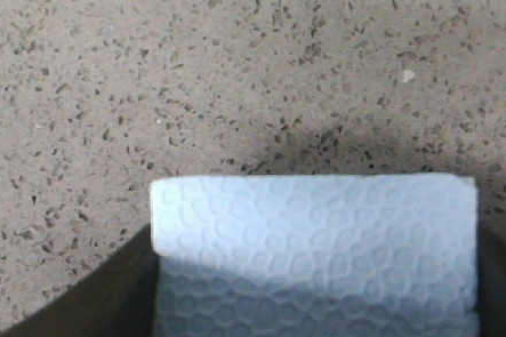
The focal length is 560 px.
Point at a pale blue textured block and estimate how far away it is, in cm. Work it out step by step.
Position in the image: (315, 295)
Edge pixels: (157, 301), (474, 301)
Size in the image = 474 − 157 = 317 px
Real size ≈ 5.5 cm
Distance = focal length × real size / size in the image = 560 × 5.5 / 317 = 9.7 cm
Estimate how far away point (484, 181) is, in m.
0.16
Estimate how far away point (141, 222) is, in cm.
16.3
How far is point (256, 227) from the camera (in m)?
0.10
